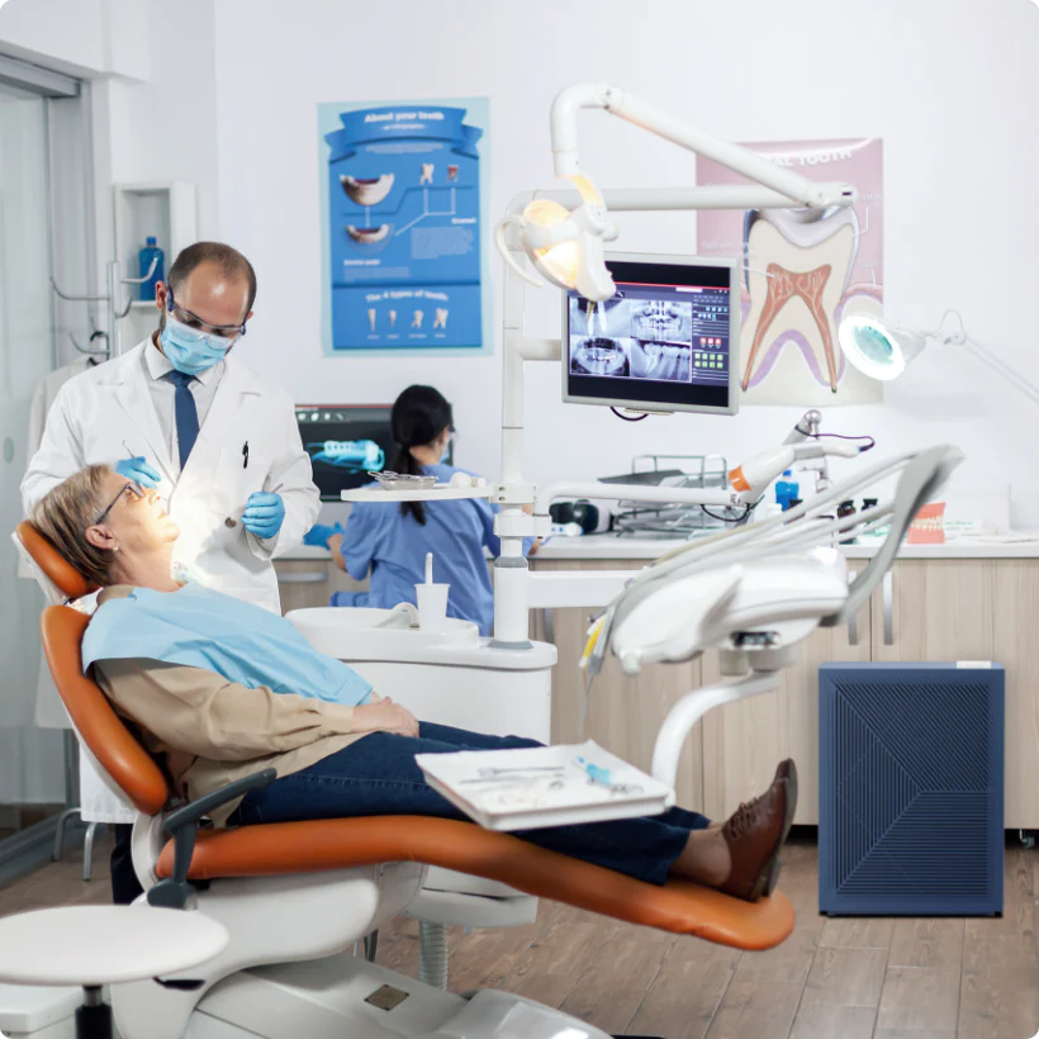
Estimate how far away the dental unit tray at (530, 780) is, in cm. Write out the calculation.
Opposite edges: (417, 756), (672, 805)
True span ≈ 30.5 cm
Span in pixels = √((672 − 417)² + (805 − 756)²) = 260 px
Focal length ≈ 1410 px
Depth = focal length × true span / span in pixels = 1410 × 30.5 / 260 = 165.4 cm
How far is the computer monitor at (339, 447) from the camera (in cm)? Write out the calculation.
Opposite edges: (304, 447), (394, 448)
True span ≈ 25.0 cm
Span in pixels = √((394 − 304)² + (448 − 447)²) = 90 px
Depth = focal length × true span / span in pixels = 1410 × 25.0 / 90 = 391.7 cm
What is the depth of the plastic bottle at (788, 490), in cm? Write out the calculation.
Opposite edges: (788, 469), (788, 509)
True span ≈ 10.8 cm
Span in pixels = 509 − 469 = 40 px
Depth = focal length × true span / span in pixels = 1410 × 10.8 / 40 = 380.7 cm
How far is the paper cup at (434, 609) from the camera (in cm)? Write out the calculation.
Opposite edges: (432, 583), (432, 630)
True span ≈ 8.7 cm
Span in pixels = 630 − 583 = 47 px
Depth = focal length × true span / span in pixels = 1410 × 8.7 / 47 = 261.0 cm
